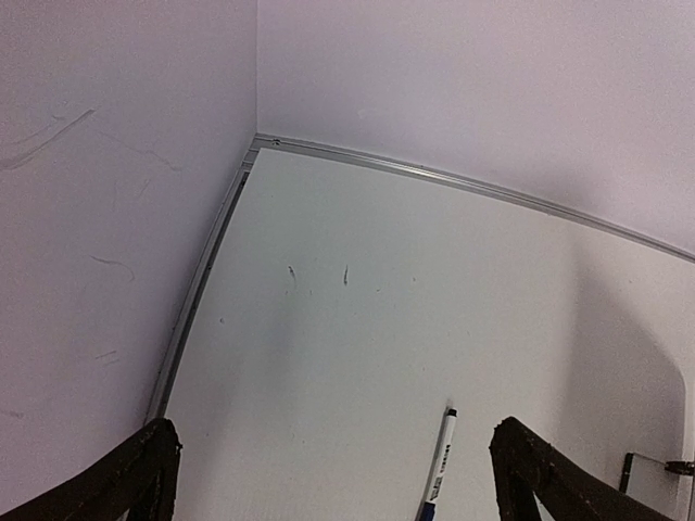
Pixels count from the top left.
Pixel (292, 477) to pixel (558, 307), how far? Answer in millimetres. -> roughly 399 mm
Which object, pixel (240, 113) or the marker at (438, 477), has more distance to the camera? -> pixel (240, 113)
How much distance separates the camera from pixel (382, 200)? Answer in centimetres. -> roughly 50.6 cm
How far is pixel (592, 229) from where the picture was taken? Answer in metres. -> roughly 0.546 m
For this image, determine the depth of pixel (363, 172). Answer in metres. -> roughly 0.534 m
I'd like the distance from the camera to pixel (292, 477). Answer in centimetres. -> roughly 30.3 cm
